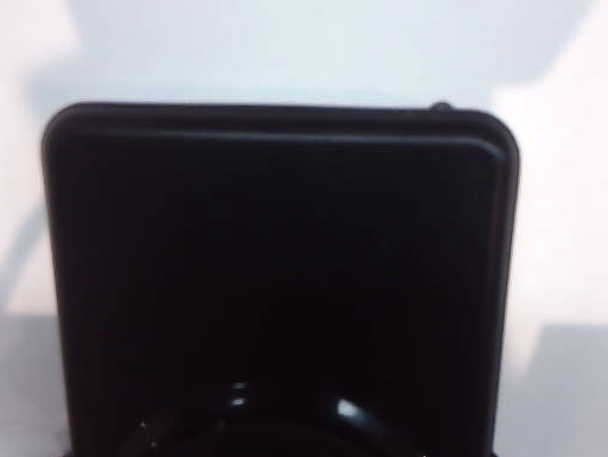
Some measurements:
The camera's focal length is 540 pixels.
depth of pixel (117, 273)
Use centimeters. 8.0cm
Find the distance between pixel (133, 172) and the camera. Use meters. 0.076m
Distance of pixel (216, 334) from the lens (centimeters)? 8.0cm
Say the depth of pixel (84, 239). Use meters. 0.079m
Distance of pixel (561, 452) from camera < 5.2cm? nope
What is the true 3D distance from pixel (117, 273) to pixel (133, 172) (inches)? 0.6in
